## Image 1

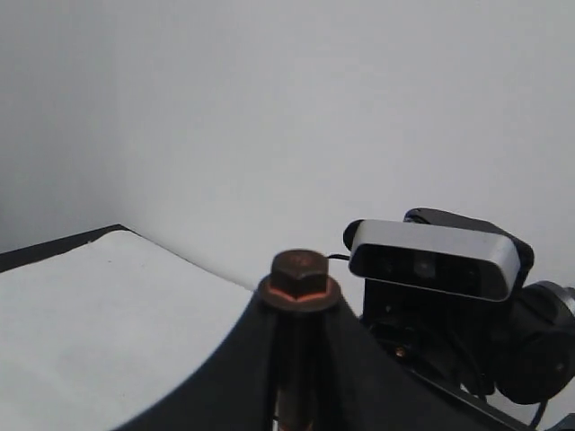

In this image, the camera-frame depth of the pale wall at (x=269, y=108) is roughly 63 cm.
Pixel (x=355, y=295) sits 68 cm from the camera.
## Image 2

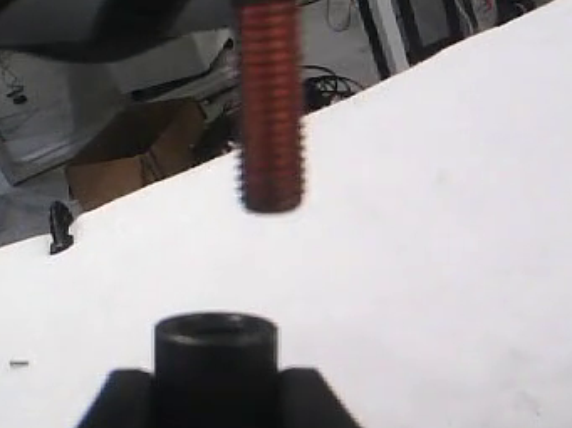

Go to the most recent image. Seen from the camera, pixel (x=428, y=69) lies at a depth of 73 cm.
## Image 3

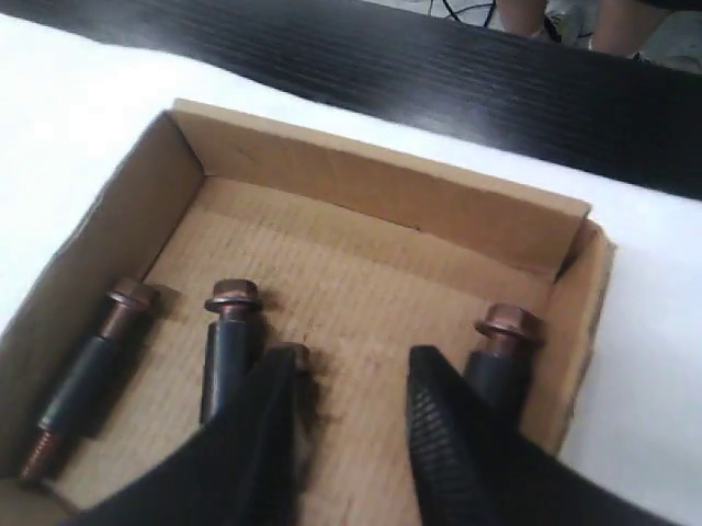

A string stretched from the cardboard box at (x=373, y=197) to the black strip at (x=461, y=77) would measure 8 cm.
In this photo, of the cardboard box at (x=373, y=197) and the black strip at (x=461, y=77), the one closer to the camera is the cardboard box.
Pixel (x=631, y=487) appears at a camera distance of 16 cm.
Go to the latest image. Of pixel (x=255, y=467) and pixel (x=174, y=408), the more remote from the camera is pixel (x=174, y=408).
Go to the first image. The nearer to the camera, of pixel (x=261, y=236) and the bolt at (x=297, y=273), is the bolt at (x=297, y=273).
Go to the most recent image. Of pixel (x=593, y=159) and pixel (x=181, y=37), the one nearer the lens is pixel (x=593, y=159).
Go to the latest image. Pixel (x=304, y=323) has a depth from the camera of 20 cm.
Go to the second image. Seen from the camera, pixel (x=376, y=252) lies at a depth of 52 cm.
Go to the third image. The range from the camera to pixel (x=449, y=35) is 26 cm.
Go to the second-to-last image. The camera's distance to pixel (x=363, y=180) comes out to 60 cm.
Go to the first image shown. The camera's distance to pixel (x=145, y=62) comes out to 69 cm.
